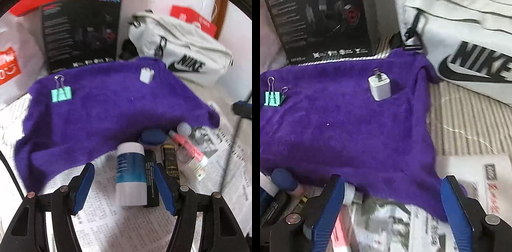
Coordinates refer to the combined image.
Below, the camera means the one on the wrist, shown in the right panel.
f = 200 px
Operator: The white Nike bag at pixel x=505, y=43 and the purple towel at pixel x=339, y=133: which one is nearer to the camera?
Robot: The white Nike bag.
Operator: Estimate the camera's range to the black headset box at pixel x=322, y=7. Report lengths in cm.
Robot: 32.1cm.
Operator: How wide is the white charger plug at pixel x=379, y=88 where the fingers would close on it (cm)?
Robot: 3.1cm.
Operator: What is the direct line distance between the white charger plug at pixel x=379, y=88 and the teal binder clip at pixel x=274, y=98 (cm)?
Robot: 20.0cm.
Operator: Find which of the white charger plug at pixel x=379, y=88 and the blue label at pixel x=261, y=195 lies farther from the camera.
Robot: The white charger plug.
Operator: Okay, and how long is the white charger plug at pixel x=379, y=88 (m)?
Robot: 0.047m.
